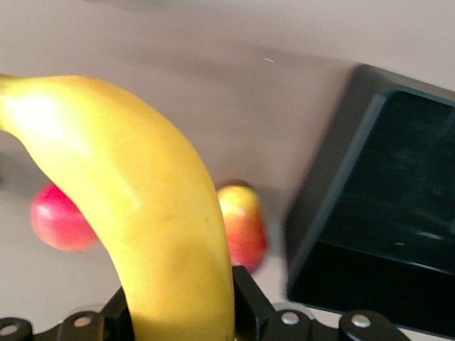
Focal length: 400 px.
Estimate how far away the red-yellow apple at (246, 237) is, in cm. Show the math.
Real span ≈ 10.2 cm
Endpoints: (236, 184), (253, 270)
Apparent span = sqrt((253 - 236)^2 + (270 - 184)^2) = 88 px
Depth = focal length * real span / apparent span = 400 * 10.2 / 88 = 46.4 cm
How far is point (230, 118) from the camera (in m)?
0.429
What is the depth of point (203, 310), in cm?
12.0
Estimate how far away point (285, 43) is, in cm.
39.3
